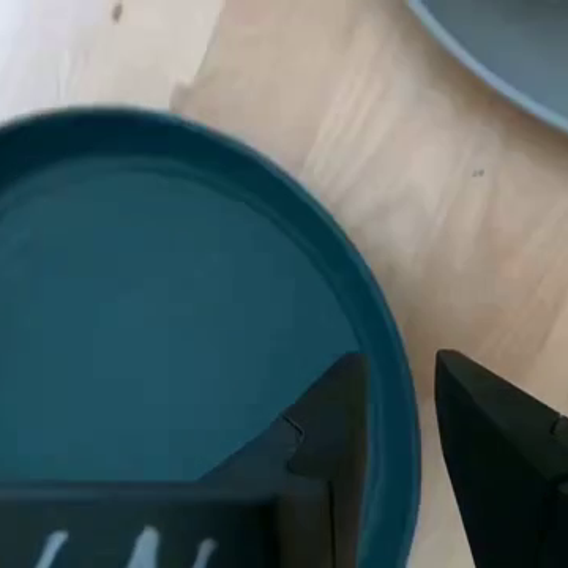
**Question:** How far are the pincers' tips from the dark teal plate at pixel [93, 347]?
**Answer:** The gap from the gripper tips to the dark teal plate at pixel [93, 347] is around 0.120 metres.

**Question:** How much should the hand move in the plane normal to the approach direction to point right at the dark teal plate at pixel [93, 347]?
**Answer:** The in-plane displacement from the gripper axis to the dark teal plate at pixel [93, 347] amounts to 0.099 metres to the left and 0.024 metres down.

